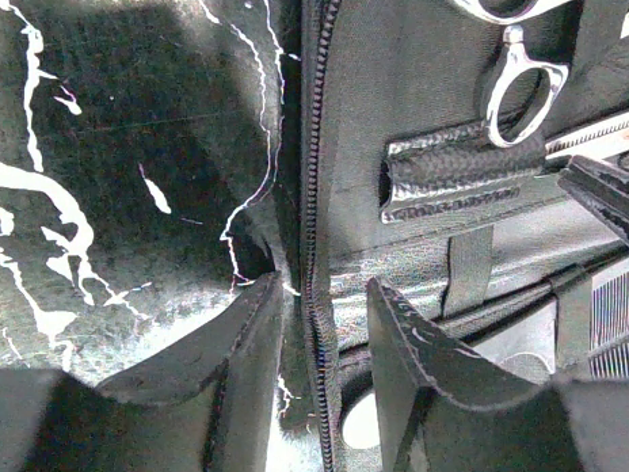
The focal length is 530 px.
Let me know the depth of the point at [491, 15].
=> 126 mm
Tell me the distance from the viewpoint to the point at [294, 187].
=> 141 mm
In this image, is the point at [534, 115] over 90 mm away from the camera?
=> yes
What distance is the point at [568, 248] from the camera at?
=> 199 mm
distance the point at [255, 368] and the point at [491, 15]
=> 100 mm
